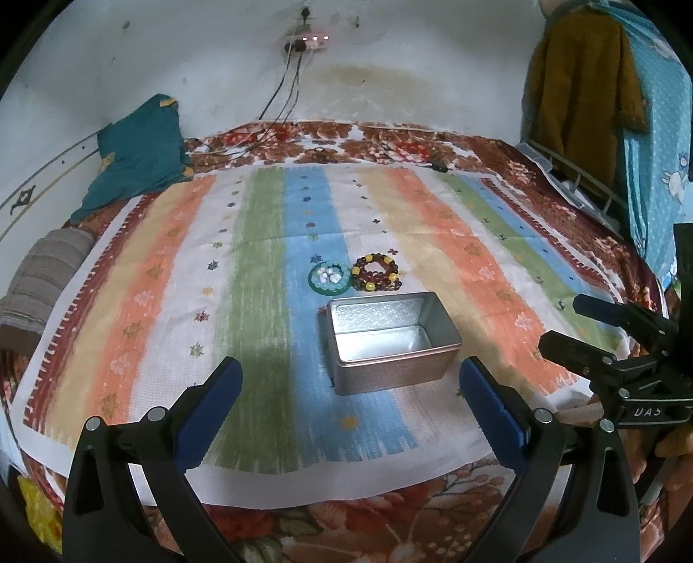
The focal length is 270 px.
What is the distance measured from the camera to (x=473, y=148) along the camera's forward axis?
39.52 inches

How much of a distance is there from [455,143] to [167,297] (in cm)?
120.2

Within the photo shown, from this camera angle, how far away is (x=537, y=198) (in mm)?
856

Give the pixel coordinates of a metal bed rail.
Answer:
(576, 182)

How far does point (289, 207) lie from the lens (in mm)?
589

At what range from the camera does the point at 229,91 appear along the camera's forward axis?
782mm

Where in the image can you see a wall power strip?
[305,41]

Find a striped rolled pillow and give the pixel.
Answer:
[39,277]

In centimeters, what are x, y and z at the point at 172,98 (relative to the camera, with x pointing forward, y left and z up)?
(71.4, 75.3, 78.9)

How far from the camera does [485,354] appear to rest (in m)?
0.342

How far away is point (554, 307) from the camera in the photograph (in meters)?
0.422

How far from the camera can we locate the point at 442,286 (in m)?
0.443

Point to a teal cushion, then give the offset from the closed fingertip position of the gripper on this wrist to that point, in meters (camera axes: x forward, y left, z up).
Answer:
(138,156), offset (0.494, 0.743, 0.488)

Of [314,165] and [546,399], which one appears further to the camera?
[314,165]

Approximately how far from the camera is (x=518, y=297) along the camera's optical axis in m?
0.438

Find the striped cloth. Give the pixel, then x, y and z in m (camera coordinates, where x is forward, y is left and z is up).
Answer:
[269, 303], at (0.382, 0.122, -0.026)

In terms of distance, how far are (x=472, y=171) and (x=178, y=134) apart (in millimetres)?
1218

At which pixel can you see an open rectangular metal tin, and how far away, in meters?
(390, 341), 0.352 meters

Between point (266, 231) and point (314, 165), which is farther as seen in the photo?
point (314, 165)

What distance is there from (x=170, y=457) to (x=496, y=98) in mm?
1541

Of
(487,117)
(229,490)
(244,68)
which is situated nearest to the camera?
(229,490)

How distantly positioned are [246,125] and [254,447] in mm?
1124

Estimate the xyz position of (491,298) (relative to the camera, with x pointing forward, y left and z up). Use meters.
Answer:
(0.434, -0.253, -0.022)
